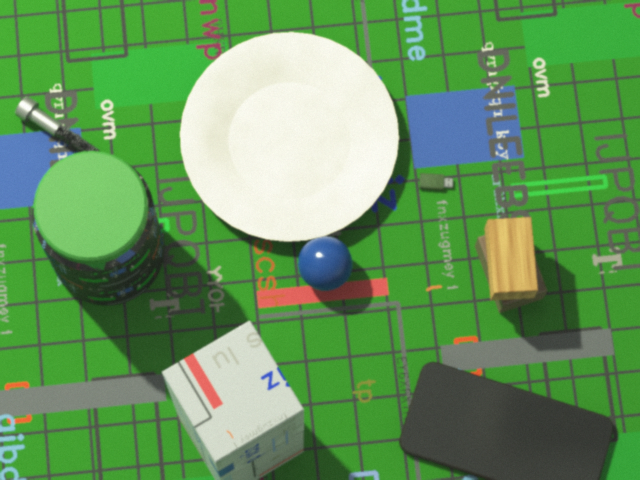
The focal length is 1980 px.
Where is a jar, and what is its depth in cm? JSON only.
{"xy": [99, 227], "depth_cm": 142.9}
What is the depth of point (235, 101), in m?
1.598
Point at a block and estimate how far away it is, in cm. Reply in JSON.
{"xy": [511, 258], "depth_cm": 151.4}
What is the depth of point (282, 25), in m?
1.622
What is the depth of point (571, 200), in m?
1.588
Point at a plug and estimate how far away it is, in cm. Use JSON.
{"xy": [434, 181], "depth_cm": 158.5}
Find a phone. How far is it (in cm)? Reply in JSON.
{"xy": [501, 429], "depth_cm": 153.3}
